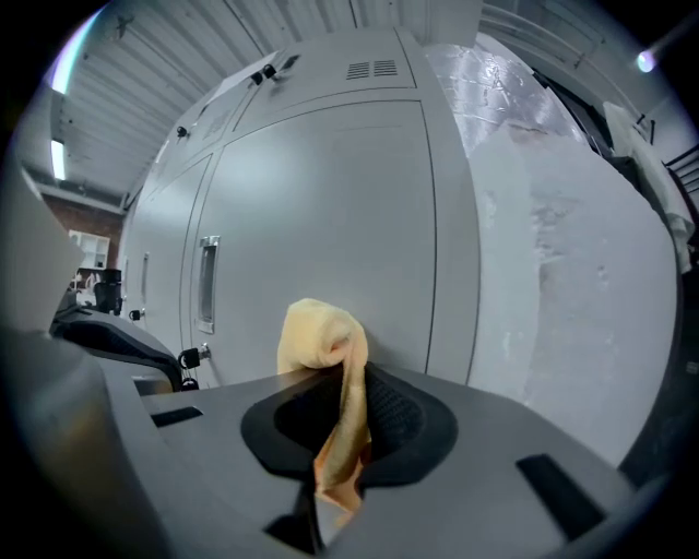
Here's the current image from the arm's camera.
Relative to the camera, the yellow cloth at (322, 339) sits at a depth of 3.4 inches.
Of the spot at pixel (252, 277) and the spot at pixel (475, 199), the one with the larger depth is the spot at pixel (252, 277).
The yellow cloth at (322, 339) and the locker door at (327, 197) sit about 4.1 inches from each other.
